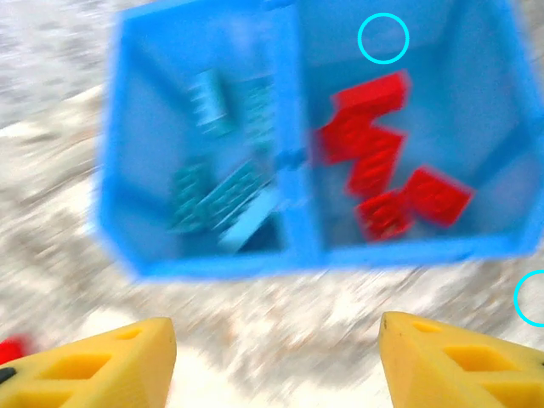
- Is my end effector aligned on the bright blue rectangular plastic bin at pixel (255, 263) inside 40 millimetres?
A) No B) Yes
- A
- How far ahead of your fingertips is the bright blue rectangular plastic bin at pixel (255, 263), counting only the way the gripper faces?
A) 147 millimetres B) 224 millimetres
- A
